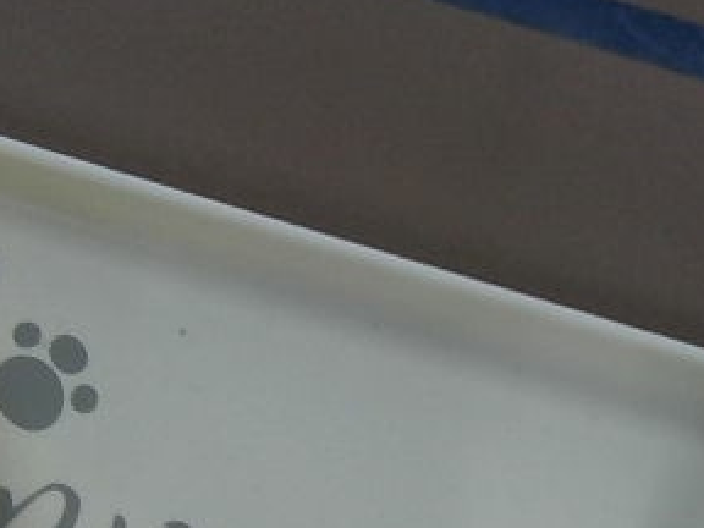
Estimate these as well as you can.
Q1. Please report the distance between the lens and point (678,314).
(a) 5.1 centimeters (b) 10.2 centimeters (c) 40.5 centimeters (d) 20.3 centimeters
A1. d

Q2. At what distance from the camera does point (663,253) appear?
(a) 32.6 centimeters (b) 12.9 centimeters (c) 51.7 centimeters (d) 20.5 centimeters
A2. d

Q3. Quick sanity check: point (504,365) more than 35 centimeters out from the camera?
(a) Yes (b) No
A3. b

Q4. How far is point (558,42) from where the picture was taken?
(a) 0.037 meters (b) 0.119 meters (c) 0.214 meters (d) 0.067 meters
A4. c

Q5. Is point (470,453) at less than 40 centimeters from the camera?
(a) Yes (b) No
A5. a

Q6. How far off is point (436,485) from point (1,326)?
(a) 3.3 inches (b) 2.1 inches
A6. a

